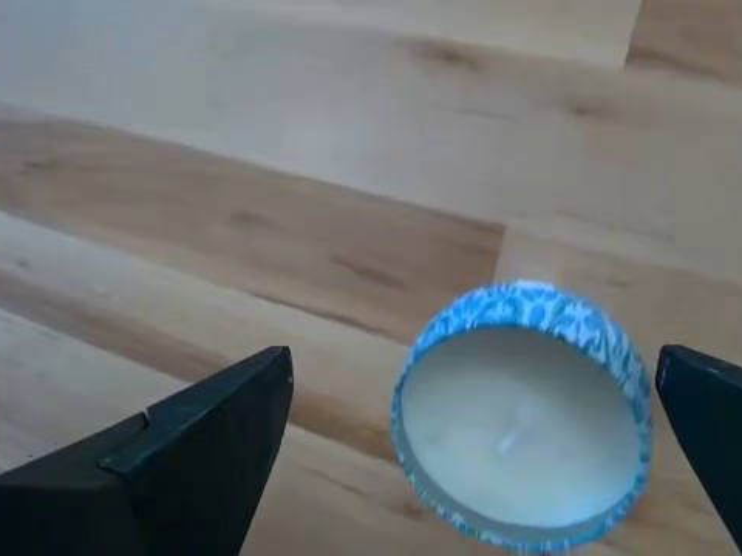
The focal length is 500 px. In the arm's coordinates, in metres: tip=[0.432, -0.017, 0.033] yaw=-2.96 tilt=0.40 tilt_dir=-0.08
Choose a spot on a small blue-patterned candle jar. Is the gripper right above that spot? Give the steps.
Small blue-patterned candle jar: pixel (521, 416)
Where the gripper would land: (486, 362)
Error right in the image ~ 0.008 m
Error up in the image ~ -0.012 m
Image right, in the arm's axes = (cos(yaw), sin(yaw)) = (cos(-2.96), sin(-2.96)) = (-0.984, -0.181)
Image up, in the arm's axes = (-sin(yaw), cos(yaw)) = (0.181, -0.984)
Move = error right * image right + error up * image up = 0.008 * (-0.984, -0.181) + (-0.012) * (0.181, -0.984) = (-0.010, 0.010) m
Target = tip + move = (0.432, -0.017) + (-0.010, 0.010) = (0.422, -0.007) m
Distance to move = sqrt((-0.010)**2 + 0.010**2) = 0.014 m
Lined up (within 0.02 m)? 0.014 < 0.02, so yes
